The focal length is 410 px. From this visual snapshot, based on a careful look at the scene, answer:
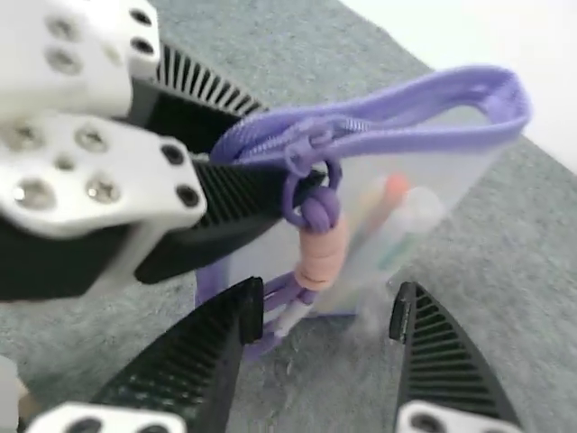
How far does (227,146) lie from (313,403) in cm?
22.0

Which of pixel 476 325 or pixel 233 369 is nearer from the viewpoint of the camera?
pixel 233 369

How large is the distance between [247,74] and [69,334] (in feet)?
0.979

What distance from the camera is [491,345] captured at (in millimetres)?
319

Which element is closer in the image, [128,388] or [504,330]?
[128,388]

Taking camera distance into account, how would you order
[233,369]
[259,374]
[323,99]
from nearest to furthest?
[233,369] < [259,374] < [323,99]

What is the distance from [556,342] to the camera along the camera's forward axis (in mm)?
326

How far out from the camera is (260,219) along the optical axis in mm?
108

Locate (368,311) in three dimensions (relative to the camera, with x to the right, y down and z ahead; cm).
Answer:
(5.7, 7.5, 32.1)

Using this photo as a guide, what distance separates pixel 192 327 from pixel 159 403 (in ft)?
0.088

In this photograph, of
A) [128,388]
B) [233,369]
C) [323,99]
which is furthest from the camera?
[323,99]

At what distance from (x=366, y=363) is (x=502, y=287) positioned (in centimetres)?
14.0

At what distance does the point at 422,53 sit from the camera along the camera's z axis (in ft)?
1.592

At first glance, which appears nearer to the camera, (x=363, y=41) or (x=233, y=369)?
(x=233, y=369)

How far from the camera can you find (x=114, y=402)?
77 millimetres

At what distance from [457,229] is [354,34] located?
0.275 m

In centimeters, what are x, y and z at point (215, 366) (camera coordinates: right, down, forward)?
(-1.8, 3.4, 9.3)

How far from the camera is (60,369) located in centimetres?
27.3

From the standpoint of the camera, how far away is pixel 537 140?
1.444 feet

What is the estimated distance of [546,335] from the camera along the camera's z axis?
32.9 centimetres

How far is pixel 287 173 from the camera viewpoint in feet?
0.414

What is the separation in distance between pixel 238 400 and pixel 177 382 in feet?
0.699

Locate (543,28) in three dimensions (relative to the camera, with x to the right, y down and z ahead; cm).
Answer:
(23.2, -17.7, 38.2)
